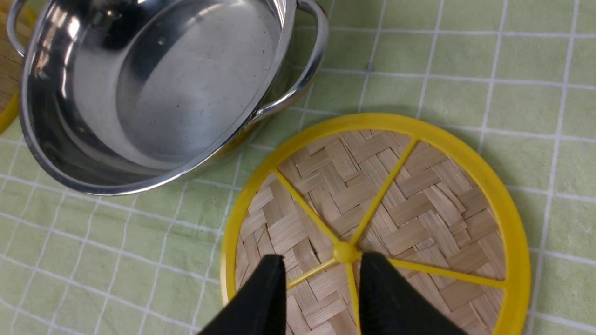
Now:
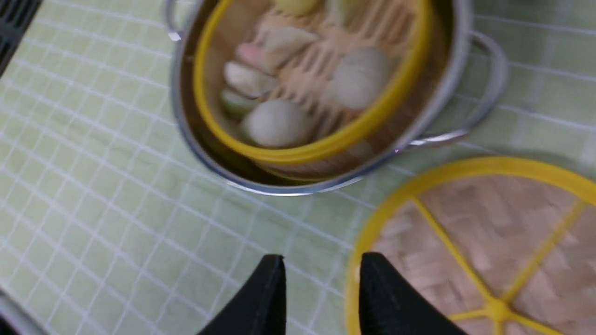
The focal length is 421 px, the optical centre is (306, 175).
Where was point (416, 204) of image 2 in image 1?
[276, 175]
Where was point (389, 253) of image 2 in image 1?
[256, 227]
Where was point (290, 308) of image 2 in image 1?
[172, 310]
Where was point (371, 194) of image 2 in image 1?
[238, 177]
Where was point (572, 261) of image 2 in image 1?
[412, 195]
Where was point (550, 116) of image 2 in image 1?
[385, 72]
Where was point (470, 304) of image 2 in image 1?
[326, 254]
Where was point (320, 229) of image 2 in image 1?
[193, 222]
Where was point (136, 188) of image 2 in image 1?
[6, 223]
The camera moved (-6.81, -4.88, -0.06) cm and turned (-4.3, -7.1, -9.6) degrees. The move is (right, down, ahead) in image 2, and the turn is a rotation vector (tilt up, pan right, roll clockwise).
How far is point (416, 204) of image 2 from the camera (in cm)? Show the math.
Match in image 1: (276, 175)
Lens distortion: small
Corrected for the turn = (276, 175) rotated by (4.3, 7.1, 9.6) degrees = (331, 143)
Disparity in x = 331 - 416 = -85 px
Pixels from centre = 331 - 306 = 25 px
Depth = (focal length * move right - pixels from centre * move ahead) / disparity = (421 * (-6.81) - 25 * (-0.06)) / (-85) = (-2867.01 - (-1.5)) / (-85) = -2865.51 / (-85) = 33.7 cm
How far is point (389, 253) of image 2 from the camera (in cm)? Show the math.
Match in image 1: (256, 227)
Lens distortion: small
Corrected for the turn = (256, 227) rotated by (4.3, 7.1, 9.6) degrees = (303, 190)
Disparity in x = 303 - 389 = -86 px
Pixels from centre = 303 - 306 = -3 px
Depth = (focal length * move right - pixels from centre * move ahead) / disparity = (421 * (-6.81) - (-3) * (-0.06)) / (-86) = (-2867.01 - 0.18) / (-86) = -2867.19 / (-86) = 33.3 cm
